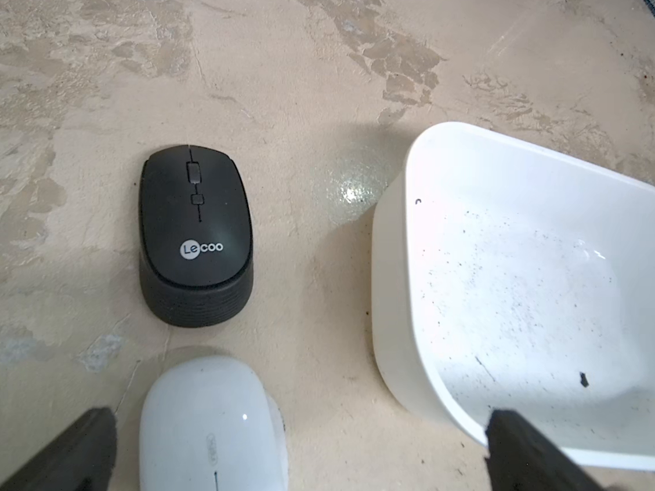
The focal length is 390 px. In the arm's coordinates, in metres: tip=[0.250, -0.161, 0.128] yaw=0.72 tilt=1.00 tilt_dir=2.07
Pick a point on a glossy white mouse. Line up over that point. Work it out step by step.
Glossy white mouse: pixel (213, 459)
Going straight down, the gripper lands at: (244, 430)
Gap right in the image: about -0.012 m
Gap up in the image: about -0.009 m
Image right, in the arm's axes = (cos(yaw), sin(yaw)) = (cos(0.72), sin(0.72)) = (0.752, 0.659)
Image up, in the arm's axes = (-sin(yaw), cos(yaw)) = (-0.659, 0.752)
Move = gap right * image right + gap up * image up = -0.012 * (0.752, 0.659) + (-0.009) * (-0.659, 0.752) = (-0.003, -0.015) m
Target = tip + move = (0.250, -0.161) + (-0.003, -0.015) = (0.247, -0.176) m
Distance to move = sqrt((-0.003)^2 + (-0.015)^2) = 0.015 m
Lined up already (within 0.02 m)? 0.015 < 0.02, so yes
